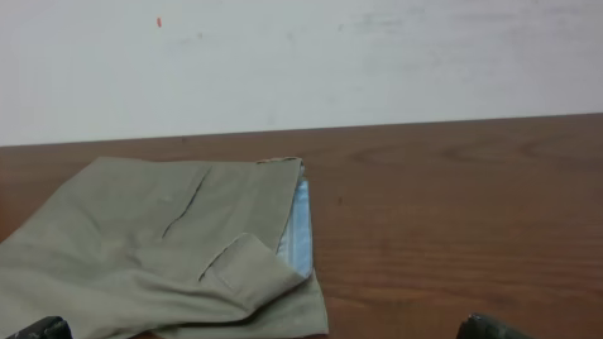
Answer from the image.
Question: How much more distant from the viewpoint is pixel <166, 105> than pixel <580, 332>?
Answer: about 31.2 centimetres

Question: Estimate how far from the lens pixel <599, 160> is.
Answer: about 49.9 centimetres

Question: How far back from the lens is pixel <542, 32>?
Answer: about 56.3 centimetres

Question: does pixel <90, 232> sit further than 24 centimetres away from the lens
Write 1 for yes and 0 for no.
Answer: 1

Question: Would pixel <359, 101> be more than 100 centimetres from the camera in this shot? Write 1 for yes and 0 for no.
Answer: 0

